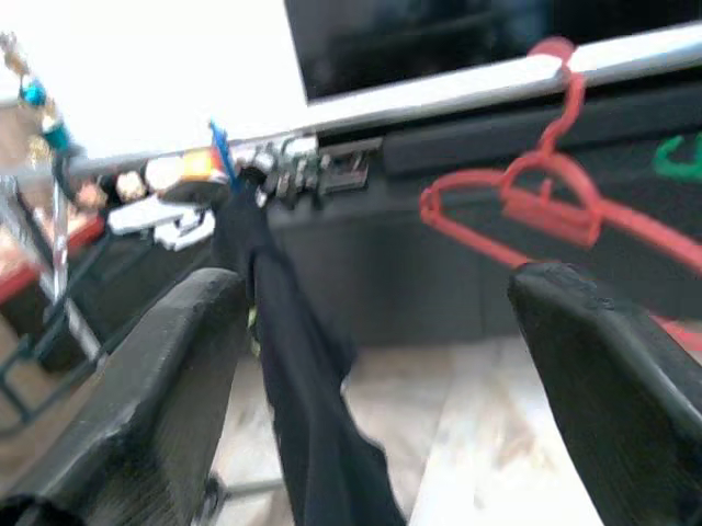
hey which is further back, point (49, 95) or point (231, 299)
point (49, 95)
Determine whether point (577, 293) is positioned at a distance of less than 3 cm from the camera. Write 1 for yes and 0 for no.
0
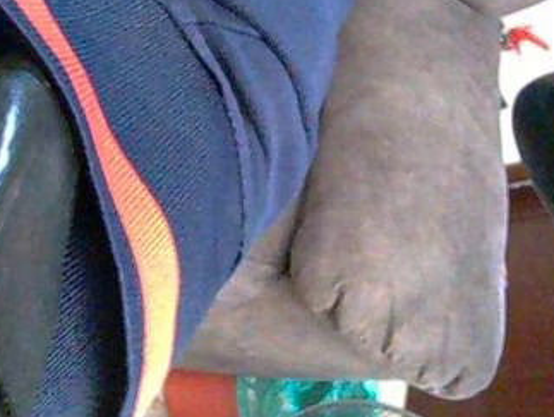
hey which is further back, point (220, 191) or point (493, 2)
point (493, 2)
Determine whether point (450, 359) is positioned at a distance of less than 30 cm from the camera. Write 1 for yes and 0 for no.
0
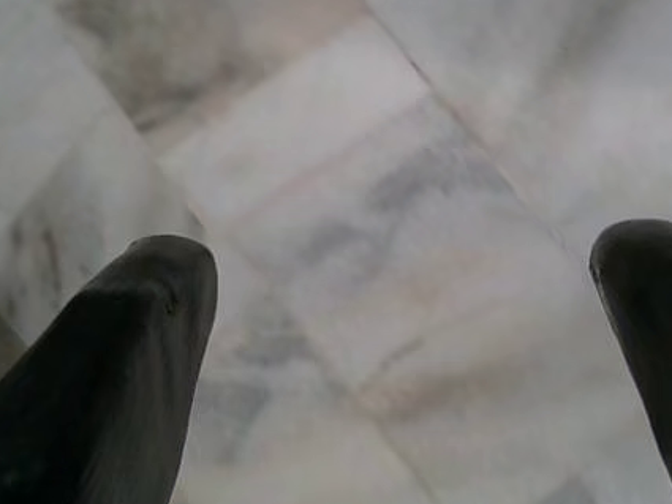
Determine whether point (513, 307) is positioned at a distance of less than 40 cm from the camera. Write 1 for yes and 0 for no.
0
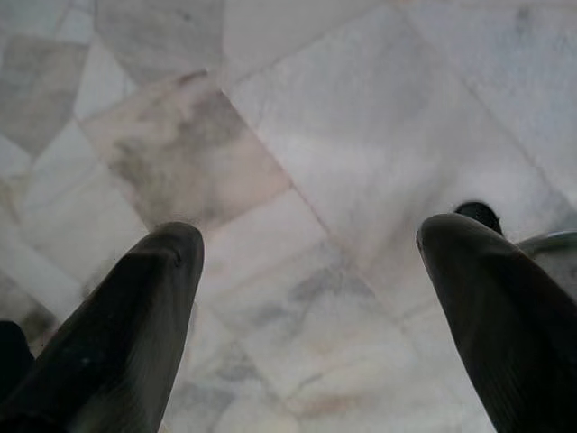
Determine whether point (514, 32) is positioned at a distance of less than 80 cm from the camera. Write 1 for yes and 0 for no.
1
